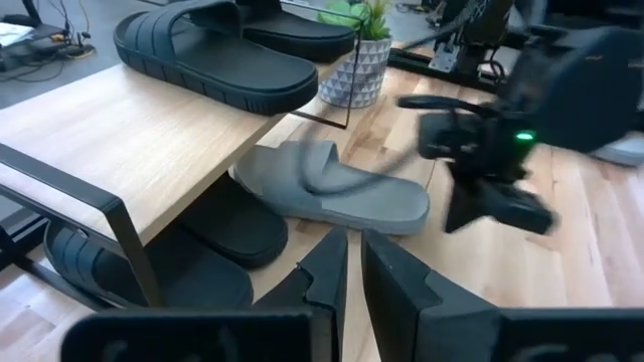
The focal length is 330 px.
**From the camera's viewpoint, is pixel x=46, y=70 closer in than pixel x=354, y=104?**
no

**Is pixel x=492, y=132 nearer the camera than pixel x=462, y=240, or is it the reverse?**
The nearer one is pixel x=492, y=132.

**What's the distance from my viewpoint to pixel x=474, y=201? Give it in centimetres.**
Roughly 30.6 centimeters.

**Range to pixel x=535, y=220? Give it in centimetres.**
25.0 centimeters.

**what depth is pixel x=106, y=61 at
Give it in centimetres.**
About 250.3 centimeters.

